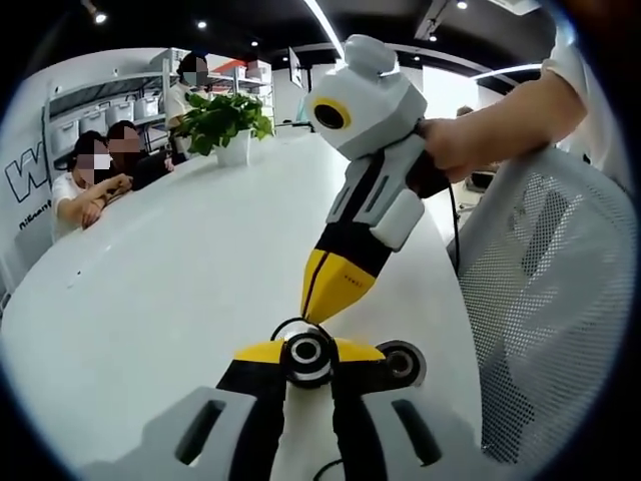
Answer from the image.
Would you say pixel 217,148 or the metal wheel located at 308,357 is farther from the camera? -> Pixel 217,148, by depth.
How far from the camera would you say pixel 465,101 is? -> It's 3.55 meters away.
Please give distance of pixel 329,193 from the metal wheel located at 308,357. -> The distance is about 0.33 meters.
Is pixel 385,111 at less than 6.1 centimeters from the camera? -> No.
